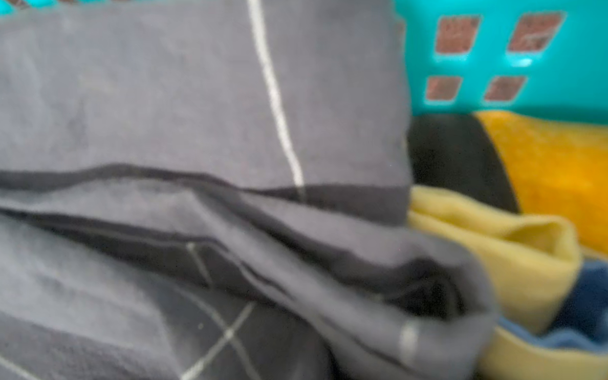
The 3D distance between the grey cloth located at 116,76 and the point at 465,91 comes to 9.0 cm.
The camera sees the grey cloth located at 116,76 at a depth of 7.9 cm.
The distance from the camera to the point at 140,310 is 8.4 cm.
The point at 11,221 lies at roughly 9.3 cm from the camera.
